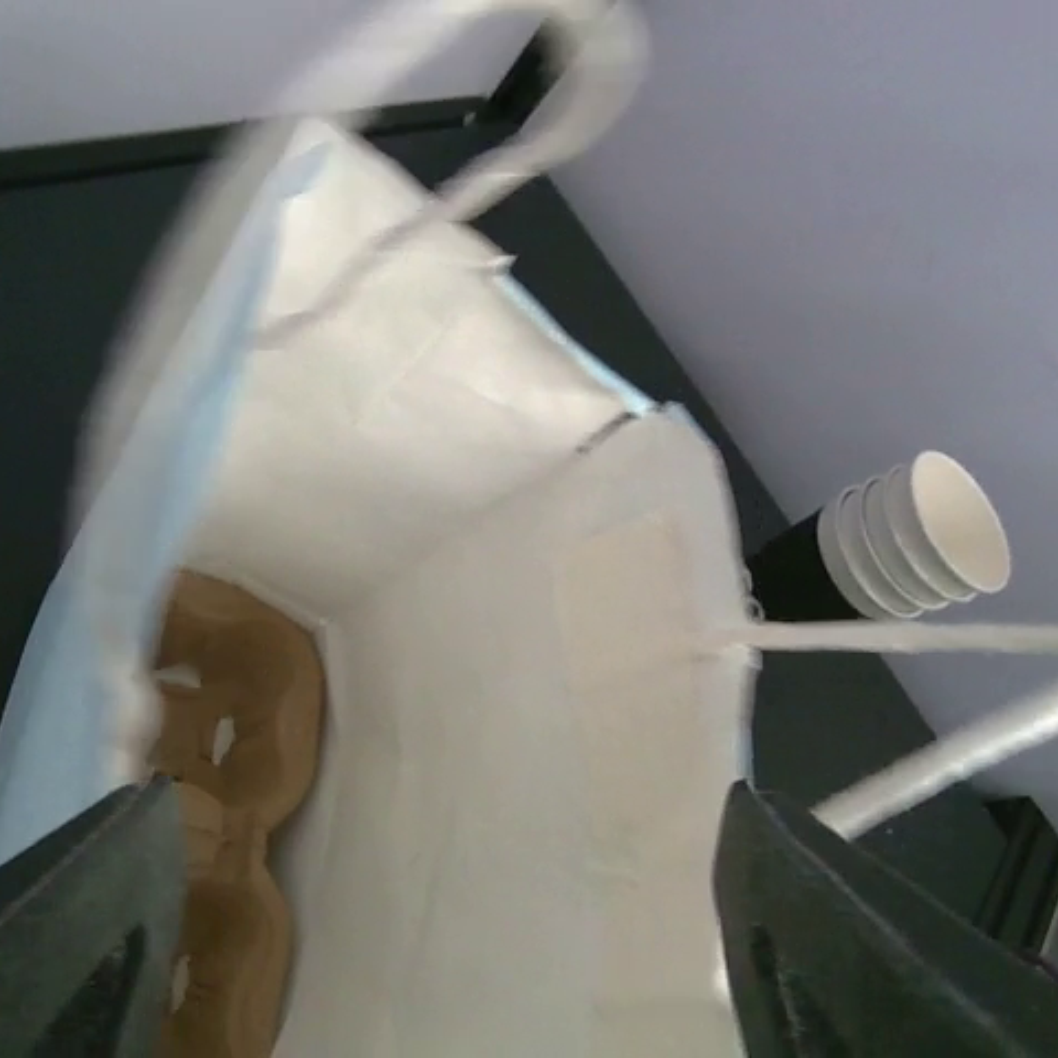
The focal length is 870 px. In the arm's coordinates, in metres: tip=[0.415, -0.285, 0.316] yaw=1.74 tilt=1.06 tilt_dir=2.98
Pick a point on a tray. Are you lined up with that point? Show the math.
Tray: at (234, 750)
Going straight down, the gripper lands at: (52, 966)
Error right in the image ≈ 0.051 m
Error up in the image ≈ 0.084 m
Image right, in the arm's axes = (cos(yaw), sin(yaw)) = (cos(1.74), sin(1.74)) = (-0.168, 0.986)
Image up, in the arm's axes = (-sin(yaw), cos(yaw)) = (-0.986, -0.168)
Move = error right * image right + error up * image up = 0.051 * (-0.168, 0.986) + 0.084 * (-0.986, -0.168) = (-0.091, 0.036) m
Target = tip + move = (0.415, -0.285) + (-0.091, 0.036) = (0.324, -0.249) m
Length of the move = sqrt((-0.091)^2 + 0.036^2) = 0.098 m
Lined up (within 0.02 m)? 0.098 >= 0.02, so no
